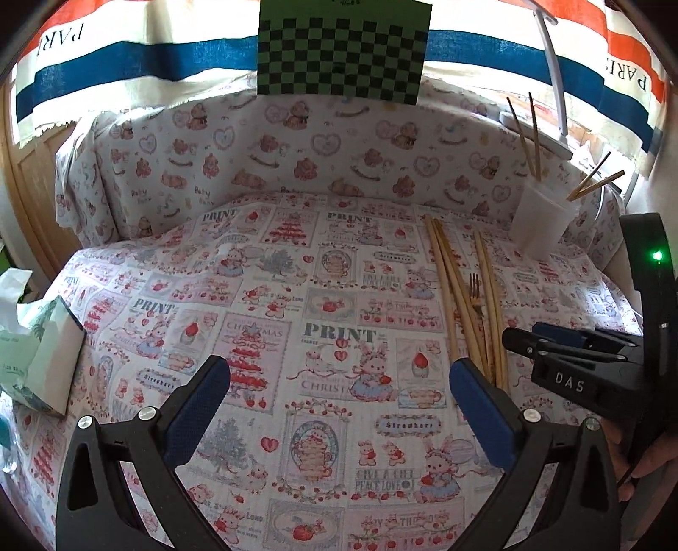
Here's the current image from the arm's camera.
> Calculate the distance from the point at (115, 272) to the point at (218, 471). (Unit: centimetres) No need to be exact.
25 centimetres
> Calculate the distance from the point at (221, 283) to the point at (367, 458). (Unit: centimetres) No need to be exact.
18 centimetres
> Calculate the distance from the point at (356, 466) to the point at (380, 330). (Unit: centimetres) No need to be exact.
10 centimetres
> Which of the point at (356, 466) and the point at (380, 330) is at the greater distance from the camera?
The point at (380, 330)
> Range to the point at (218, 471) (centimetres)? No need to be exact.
11 centimetres
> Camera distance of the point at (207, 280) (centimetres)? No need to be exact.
22 centimetres
